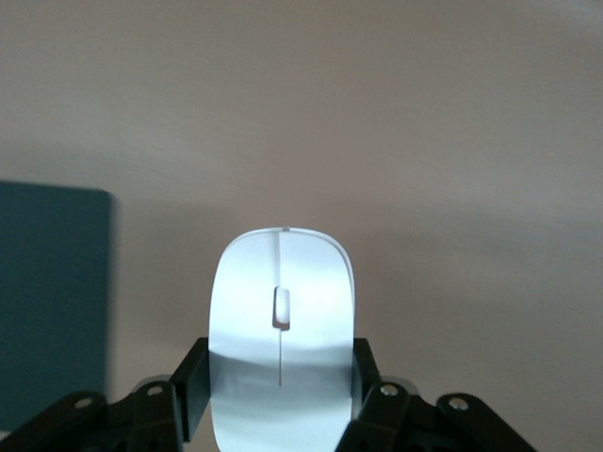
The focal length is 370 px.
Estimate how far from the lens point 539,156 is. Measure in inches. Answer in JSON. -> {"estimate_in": 10.8}
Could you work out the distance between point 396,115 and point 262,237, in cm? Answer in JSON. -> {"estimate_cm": 18.1}
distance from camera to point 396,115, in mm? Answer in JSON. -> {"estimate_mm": 272}
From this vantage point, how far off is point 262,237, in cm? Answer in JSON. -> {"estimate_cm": 13.8}
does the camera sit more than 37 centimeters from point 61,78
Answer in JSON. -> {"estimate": false}
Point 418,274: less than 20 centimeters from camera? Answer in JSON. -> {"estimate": false}
